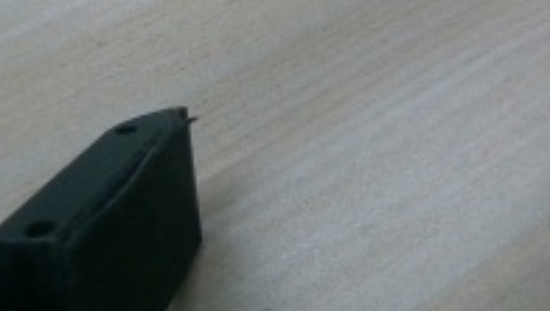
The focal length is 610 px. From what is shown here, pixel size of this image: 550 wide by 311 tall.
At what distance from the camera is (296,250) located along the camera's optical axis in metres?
0.110

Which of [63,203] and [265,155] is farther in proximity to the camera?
[265,155]

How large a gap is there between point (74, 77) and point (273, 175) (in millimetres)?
47

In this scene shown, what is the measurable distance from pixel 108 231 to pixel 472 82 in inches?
3.06

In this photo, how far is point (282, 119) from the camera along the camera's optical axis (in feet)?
0.397

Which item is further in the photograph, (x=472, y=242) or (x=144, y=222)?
(x=472, y=242)

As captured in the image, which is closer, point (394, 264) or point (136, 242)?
point (136, 242)

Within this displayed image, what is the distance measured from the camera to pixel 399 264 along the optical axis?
4.20 inches

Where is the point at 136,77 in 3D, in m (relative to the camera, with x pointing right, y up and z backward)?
(-0.027, 0.016, -0.129)

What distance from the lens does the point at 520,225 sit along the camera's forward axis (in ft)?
0.348

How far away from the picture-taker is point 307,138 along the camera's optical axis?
11.9 cm

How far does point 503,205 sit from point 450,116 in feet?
0.067

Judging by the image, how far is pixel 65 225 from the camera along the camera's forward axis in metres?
0.066

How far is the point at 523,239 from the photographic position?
4.13 inches

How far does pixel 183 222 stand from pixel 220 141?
32 millimetres

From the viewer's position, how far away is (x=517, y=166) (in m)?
0.110

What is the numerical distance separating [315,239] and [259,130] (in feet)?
0.080

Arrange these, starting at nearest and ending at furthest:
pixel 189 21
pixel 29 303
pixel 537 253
pixel 29 303, pixel 537 253, pixel 189 21

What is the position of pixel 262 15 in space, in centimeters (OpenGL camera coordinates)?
(-0.2, 3.0, -13.2)

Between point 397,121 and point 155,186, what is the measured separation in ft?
0.175

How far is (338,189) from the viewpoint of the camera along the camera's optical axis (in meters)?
0.114

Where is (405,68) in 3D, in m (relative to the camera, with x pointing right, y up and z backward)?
(0.027, 0.018, -0.122)

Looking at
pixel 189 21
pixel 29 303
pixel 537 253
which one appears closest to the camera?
pixel 29 303
